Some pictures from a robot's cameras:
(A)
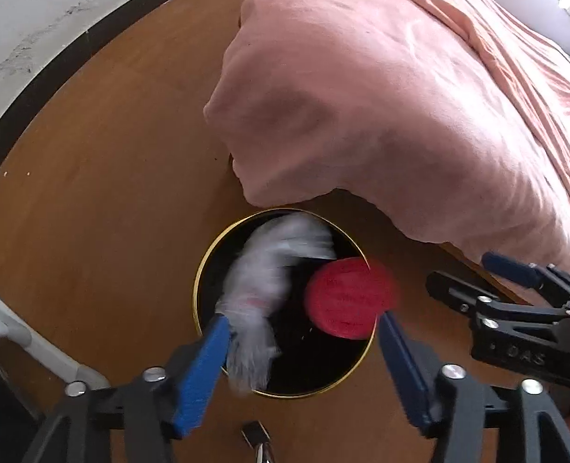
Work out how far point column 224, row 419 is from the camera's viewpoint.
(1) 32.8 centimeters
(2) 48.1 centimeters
(2) 48.1 centimeters

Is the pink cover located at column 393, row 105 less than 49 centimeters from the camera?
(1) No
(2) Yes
(2) Yes

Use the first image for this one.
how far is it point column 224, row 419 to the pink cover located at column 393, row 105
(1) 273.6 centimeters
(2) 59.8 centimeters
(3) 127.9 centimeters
(2) 59.8 centimeters

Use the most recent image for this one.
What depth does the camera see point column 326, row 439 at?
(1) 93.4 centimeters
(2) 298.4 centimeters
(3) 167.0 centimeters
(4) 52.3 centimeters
(4) 52.3 centimeters

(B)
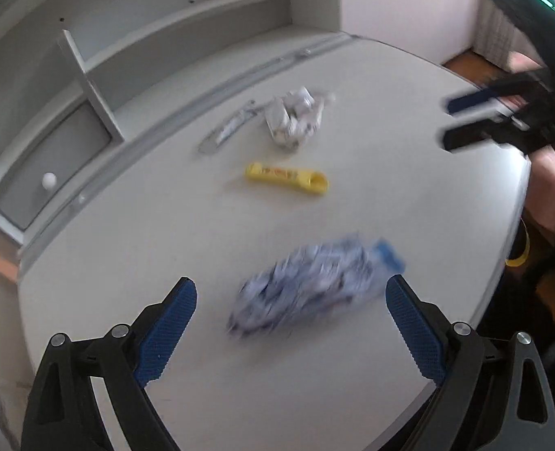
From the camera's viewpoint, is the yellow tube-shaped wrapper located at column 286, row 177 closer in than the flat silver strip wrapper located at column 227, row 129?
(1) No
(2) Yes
(2) Yes

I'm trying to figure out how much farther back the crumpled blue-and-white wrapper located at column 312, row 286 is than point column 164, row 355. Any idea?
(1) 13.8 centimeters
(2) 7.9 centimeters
(2) 7.9 centimeters

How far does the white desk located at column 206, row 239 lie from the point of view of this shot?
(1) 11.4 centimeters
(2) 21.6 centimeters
(2) 21.6 centimeters

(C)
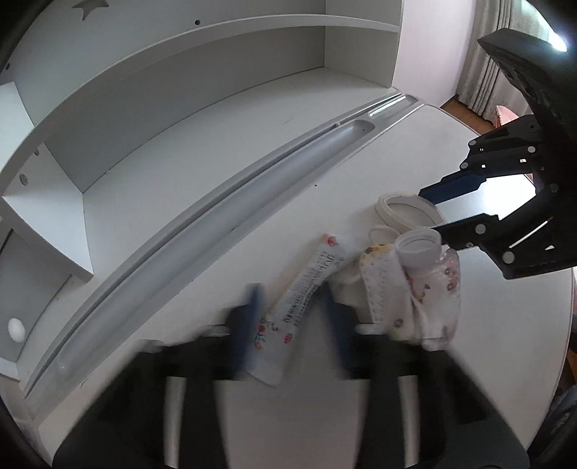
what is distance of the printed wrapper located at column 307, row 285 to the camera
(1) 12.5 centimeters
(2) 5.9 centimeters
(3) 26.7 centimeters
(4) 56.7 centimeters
(1) 12.5 centimeters

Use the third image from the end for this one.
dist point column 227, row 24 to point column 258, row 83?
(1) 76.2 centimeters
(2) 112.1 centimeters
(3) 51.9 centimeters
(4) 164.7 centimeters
(1) 76.2 centimeters

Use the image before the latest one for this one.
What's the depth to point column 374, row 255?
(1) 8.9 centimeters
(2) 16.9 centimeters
(2) 16.9 centimeters

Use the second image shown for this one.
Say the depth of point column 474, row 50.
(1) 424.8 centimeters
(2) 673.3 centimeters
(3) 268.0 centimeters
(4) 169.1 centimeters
(4) 169.1 centimeters

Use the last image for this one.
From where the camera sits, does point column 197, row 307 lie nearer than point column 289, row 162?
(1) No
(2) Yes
(2) Yes

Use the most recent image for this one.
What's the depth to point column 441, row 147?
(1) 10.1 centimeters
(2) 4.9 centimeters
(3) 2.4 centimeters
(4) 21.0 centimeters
(4) 21.0 centimeters

